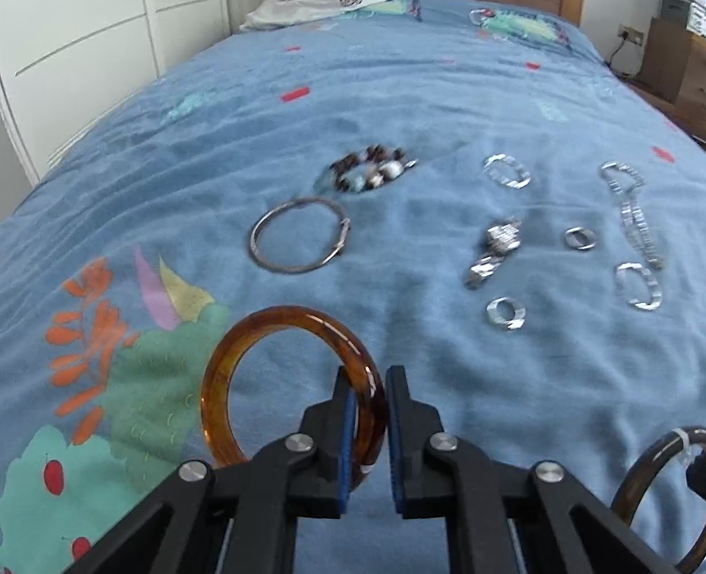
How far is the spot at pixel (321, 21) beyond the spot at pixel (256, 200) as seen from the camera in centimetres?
68.2 centimeters.
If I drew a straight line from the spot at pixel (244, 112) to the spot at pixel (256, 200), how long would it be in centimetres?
19.2 centimeters.
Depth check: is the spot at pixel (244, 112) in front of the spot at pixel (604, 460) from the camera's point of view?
No.
